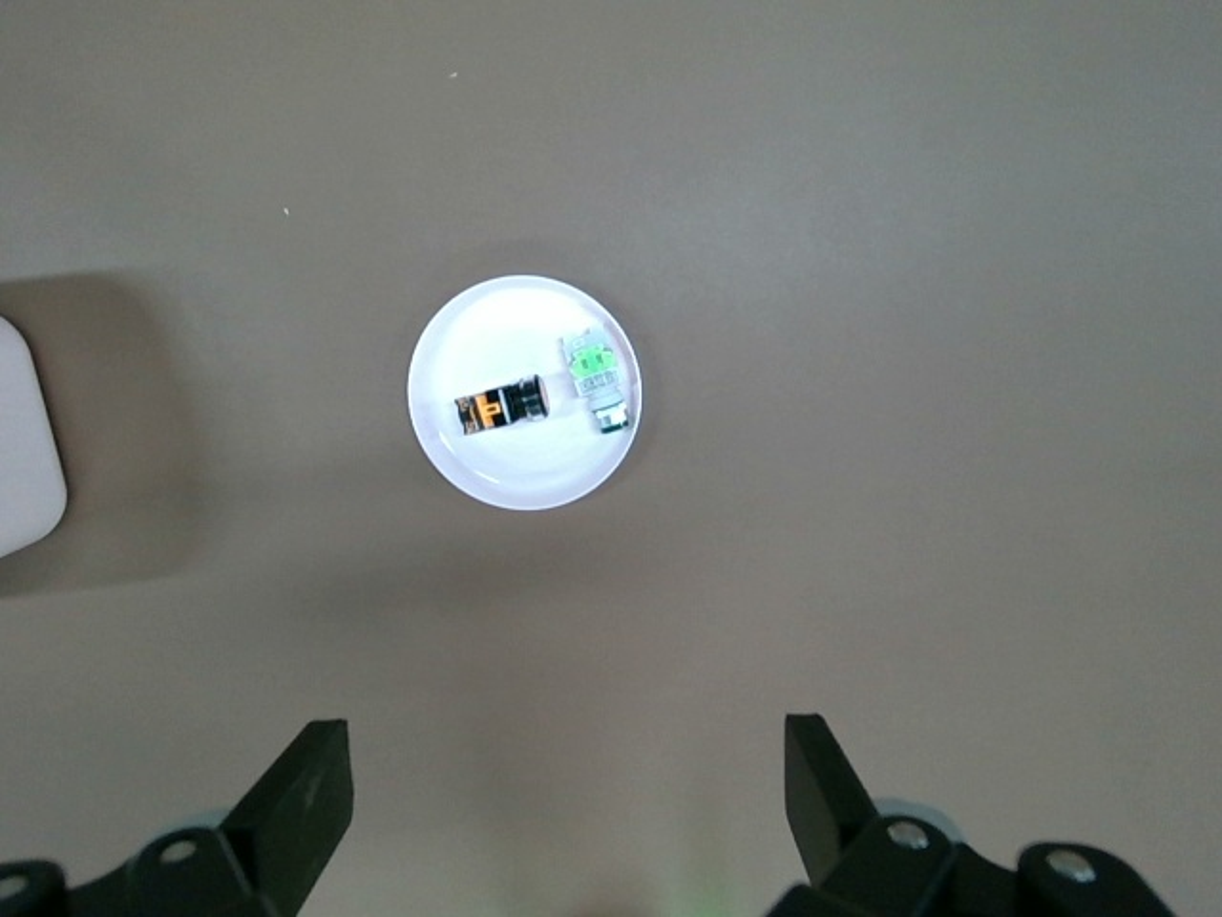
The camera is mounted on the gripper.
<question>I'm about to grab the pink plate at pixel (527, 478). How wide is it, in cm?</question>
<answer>My estimate is 18.5 cm.</answer>
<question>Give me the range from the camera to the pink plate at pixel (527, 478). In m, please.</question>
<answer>Roughly 0.606 m.</answer>
